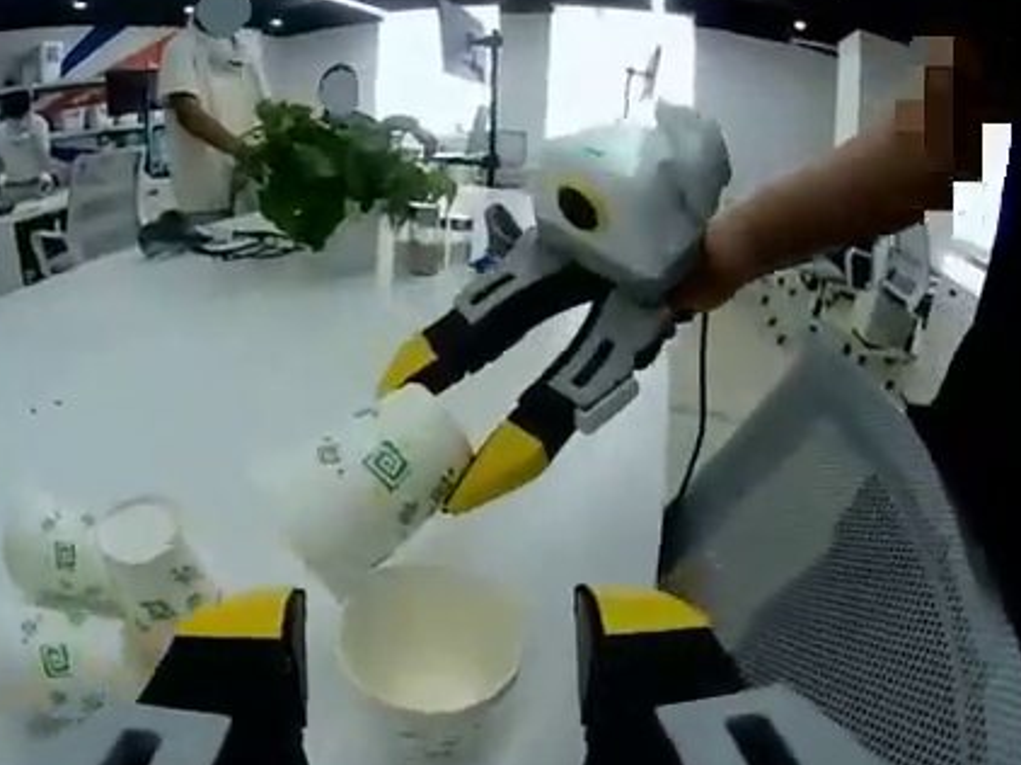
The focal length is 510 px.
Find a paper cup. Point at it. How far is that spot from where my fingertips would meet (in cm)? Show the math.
Where the fingertips would meet: at (426, 549), depth ≈ 12.4 cm
Paper cup: at (361, 490), depth ≈ 19.0 cm
Forward = object depth − fingertip depth = 19.0 − 12.4 = 6.6 cm
Right of the fingertips ≈ -2.6 cm
Down from the fingertips ≈ 0.2 cm
Distance = √(forward² + right² + down²) = √(6.6² + (-2.6)² + 0.2²) = 7.1 cm
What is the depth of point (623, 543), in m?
0.339
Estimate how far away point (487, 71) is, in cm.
229.8
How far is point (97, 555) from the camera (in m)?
0.236
